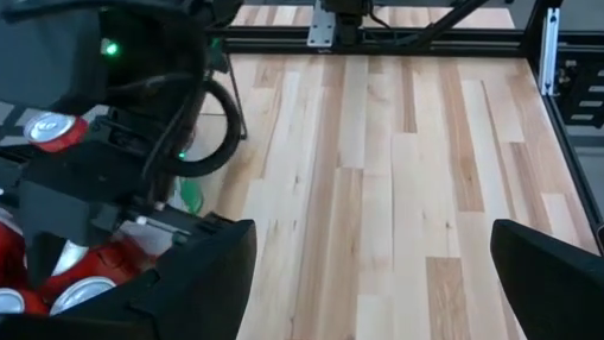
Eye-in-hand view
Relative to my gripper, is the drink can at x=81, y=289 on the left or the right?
left

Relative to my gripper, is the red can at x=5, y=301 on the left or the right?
left

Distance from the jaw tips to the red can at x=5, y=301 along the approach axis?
~16.0 cm

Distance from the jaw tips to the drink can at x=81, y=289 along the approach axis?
~16.7 cm

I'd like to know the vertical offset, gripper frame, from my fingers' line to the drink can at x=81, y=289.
down by 14.7 cm

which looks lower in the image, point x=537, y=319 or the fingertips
point x=537, y=319

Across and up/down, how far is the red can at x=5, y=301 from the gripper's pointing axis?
left by 28.6 cm, then down by 15.4 cm

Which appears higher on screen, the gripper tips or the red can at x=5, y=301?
the gripper tips

